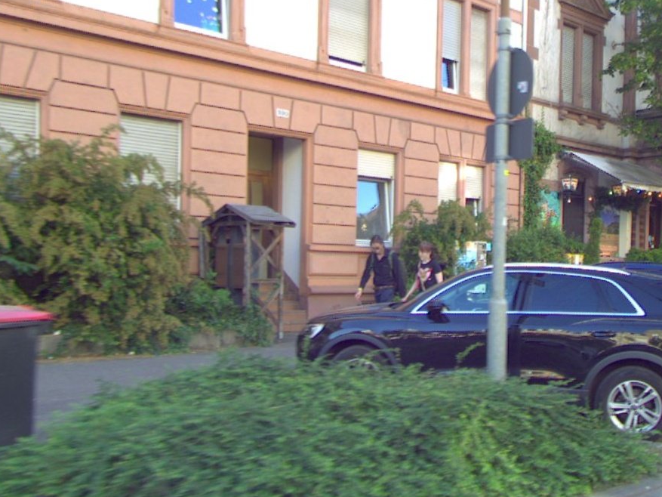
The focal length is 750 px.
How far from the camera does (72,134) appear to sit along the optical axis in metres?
11.7

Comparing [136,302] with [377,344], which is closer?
[377,344]

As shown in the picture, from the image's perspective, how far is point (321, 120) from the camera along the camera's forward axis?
48.0ft

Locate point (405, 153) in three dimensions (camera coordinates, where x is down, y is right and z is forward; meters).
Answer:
(-1.93, 1.61, 15.93)

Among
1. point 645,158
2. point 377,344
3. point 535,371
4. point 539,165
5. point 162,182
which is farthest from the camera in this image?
point 645,158

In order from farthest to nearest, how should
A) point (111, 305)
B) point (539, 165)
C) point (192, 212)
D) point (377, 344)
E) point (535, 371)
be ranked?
point (539, 165)
point (192, 212)
point (111, 305)
point (377, 344)
point (535, 371)

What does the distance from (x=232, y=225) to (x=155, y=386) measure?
6.21 m

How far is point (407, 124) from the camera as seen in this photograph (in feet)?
52.1

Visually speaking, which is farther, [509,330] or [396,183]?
[396,183]

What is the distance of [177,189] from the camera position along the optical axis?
13047 mm

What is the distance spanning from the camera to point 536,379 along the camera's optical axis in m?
6.83

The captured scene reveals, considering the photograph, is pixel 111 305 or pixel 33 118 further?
pixel 33 118

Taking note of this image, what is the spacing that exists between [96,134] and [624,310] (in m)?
8.53

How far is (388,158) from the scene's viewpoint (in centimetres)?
1591

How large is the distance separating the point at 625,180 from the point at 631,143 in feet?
12.3

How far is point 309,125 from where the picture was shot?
14.4 m

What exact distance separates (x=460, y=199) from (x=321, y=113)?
4.22m

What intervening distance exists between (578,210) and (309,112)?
9.24m

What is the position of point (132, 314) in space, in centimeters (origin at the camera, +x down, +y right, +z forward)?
(87, -268, 1038)

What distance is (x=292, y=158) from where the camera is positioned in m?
15.1

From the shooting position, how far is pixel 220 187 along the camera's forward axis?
43.5 ft

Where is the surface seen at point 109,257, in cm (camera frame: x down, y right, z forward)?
(12, -287, 1003)

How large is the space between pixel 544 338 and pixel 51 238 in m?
6.44
